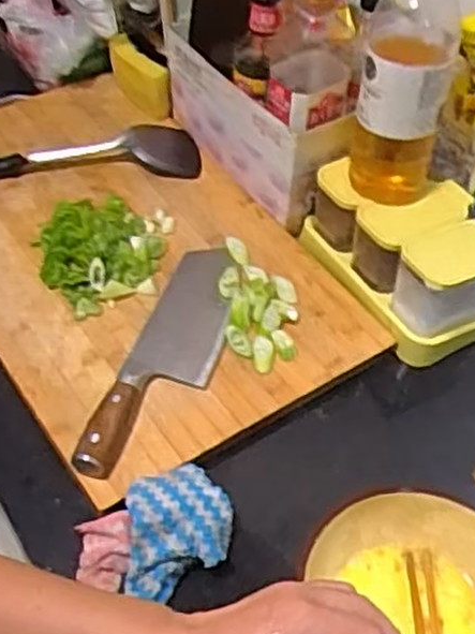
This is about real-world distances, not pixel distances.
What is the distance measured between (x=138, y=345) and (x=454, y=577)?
13.39 inches

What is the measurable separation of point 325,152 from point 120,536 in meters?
0.425

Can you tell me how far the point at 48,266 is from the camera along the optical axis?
2.720ft

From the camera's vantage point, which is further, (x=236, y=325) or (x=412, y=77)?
(x=236, y=325)

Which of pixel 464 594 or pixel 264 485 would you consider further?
pixel 264 485

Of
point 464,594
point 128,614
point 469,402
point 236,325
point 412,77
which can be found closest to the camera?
point 128,614

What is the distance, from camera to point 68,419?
2.386 ft

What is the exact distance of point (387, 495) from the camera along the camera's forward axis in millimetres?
640

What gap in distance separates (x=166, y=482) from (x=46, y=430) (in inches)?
5.20

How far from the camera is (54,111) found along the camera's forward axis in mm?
1005

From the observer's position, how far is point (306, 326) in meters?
0.805

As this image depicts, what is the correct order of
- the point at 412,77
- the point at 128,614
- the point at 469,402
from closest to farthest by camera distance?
1. the point at 128,614
2. the point at 412,77
3. the point at 469,402

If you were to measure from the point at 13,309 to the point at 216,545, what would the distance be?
32.6cm

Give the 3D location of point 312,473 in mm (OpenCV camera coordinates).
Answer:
(85, 177, 916)

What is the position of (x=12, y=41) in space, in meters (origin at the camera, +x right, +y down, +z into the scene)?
(-0.279, -0.340, 1.023)

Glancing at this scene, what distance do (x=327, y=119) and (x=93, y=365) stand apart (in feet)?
1.087

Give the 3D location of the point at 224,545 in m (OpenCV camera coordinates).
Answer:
(-0.010, 0.185, 0.651)

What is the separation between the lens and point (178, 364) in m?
0.746

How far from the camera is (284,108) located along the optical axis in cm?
80.7

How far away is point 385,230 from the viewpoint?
0.794 meters

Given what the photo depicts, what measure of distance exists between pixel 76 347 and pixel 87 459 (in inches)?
5.54

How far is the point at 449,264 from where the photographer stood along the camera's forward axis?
0.739 meters

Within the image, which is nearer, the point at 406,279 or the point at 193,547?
the point at 193,547
